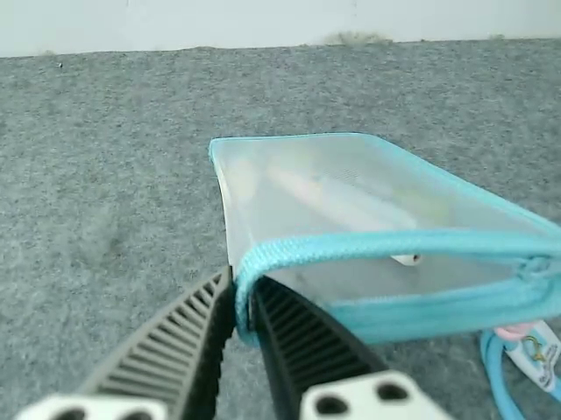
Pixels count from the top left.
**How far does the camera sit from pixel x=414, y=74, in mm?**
396 millimetres from the camera.

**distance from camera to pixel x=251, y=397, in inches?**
Its depth is about 7.9 inches.

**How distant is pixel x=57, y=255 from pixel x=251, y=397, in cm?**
Best guess: 15.9 centimetres.

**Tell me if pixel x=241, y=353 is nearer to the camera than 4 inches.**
no

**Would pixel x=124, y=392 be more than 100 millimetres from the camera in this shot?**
no

